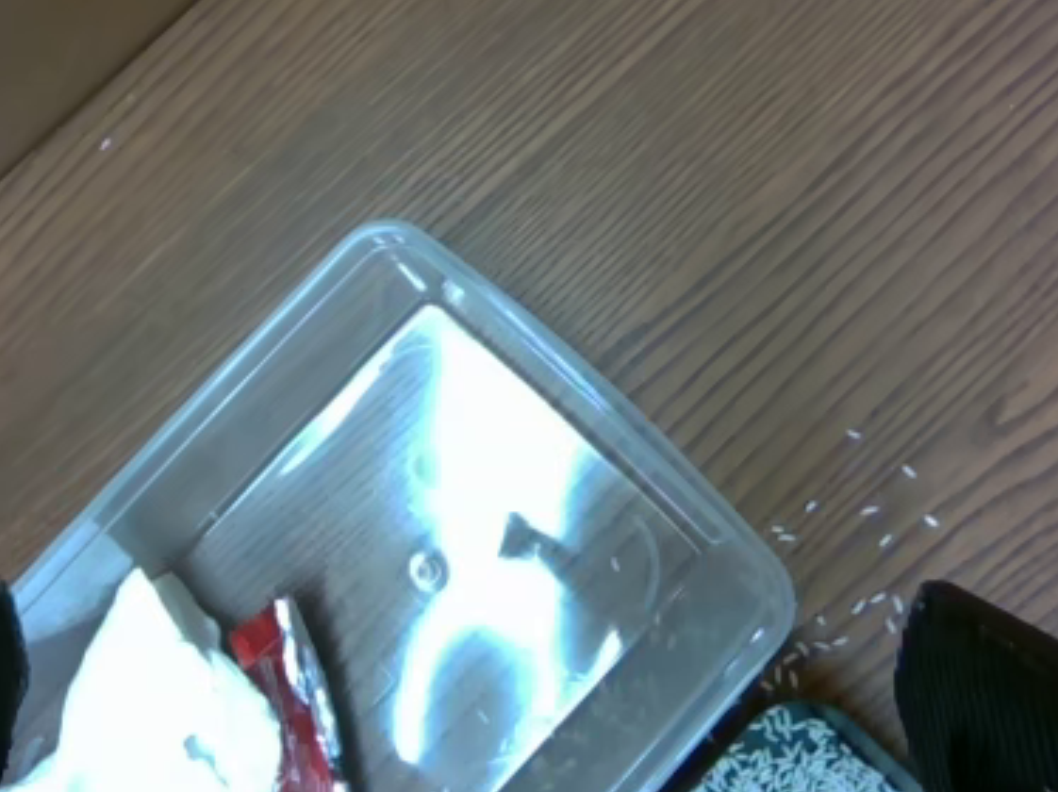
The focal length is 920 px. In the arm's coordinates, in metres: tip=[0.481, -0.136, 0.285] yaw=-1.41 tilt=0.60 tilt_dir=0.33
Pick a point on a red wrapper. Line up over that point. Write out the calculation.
Red wrapper: at (272, 649)
Going straight down, the gripper lands at: (536, 494)
Offset right in the picture ≈ -0.101 m
Offset up in the picture ≈ -0.059 m
Picture right, in the arm's axes = (cos(yaw), sin(yaw)) = (cos(-1.41), sin(-1.41)) = (0.160, -0.987)
Picture up, in the arm's axes = (-sin(yaw), cos(yaw)) = (0.987, 0.160)
Move = offset right × picture right + offset up × picture up = -0.101 × (0.160, -0.987) + (-0.059) × (0.987, 0.160) = (-0.074, 0.090) m
Goal = tip + move = (0.481, -0.136) + (-0.074, 0.090) = (0.407, -0.046) m
Length of the move = √((-0.074)² + 0.090²) = 0.117 m
Lined up before moving (within 0.02 m)? 0.117 ≥ 0.02, so no
